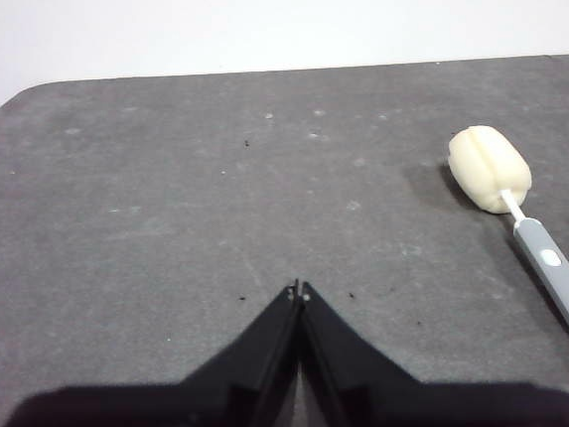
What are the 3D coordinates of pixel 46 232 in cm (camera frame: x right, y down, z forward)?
(-19.4, 1.6, 37.6)

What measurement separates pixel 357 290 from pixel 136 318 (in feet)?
0.48

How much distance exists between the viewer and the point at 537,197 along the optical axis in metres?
0.39

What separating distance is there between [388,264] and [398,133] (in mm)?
235

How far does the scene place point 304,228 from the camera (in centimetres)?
36.5

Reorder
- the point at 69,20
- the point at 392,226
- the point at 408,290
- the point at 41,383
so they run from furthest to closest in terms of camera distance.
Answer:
the point at 69,20, the point at 392,226, the point at 408,290, the point at 41,383

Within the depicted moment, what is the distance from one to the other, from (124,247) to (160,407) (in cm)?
31.9

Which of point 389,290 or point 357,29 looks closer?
point 389,290

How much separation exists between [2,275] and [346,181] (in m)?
0.29

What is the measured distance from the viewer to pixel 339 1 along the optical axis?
2.195ft

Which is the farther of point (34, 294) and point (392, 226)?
point (392, 226)

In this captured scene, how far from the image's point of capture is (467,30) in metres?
0.70

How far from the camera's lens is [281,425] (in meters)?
0.10

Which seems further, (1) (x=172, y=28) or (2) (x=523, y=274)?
(1) (x=172, y=28)

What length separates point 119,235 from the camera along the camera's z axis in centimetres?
36.8

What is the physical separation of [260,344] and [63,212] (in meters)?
0.36

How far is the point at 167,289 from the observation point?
314 millimetres

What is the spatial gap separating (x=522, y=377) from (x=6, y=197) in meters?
0.44

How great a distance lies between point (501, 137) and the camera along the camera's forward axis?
0.37 meters

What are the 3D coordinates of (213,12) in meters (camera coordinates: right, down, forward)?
(-0.106, -0.298, 0.669)

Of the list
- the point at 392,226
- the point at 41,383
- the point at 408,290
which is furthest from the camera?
the point at 392,226

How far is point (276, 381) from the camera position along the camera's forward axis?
3.63 inches

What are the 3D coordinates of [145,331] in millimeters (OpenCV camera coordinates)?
(-86, 73, 283)
